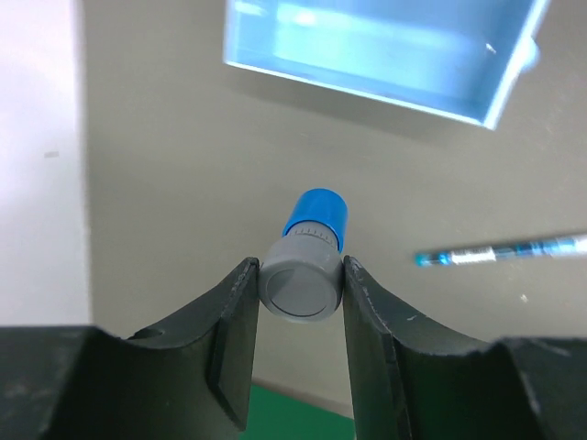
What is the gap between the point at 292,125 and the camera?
30.8 centimetres

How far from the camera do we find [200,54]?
316 millimetres

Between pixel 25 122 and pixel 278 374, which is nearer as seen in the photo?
pixel 25 122

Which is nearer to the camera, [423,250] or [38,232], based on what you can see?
[423,250]

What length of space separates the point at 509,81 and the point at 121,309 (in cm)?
50.9

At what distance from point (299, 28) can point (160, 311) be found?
1.217 feet

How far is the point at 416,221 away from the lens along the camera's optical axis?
0.976ft

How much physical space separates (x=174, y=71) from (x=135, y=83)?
5.1 cm

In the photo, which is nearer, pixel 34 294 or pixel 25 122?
pixel 25 122

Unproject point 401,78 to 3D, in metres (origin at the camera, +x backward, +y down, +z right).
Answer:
(-0.261, -0.104, 0.076)

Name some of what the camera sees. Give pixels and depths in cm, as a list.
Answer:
- grey-capped blue bottle (303, 286): 13.0 cm
- light-blue bin (376, 55): 26.2 cm

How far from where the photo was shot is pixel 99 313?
51.6 centimetres

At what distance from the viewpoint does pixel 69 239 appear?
1.450ft

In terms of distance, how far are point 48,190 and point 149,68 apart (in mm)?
182

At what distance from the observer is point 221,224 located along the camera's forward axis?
0.375 metres

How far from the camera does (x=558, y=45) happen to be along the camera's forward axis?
0.224 m

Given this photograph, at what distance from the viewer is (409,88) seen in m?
0.260

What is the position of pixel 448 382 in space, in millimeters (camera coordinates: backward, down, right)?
(-47, 21, 20)
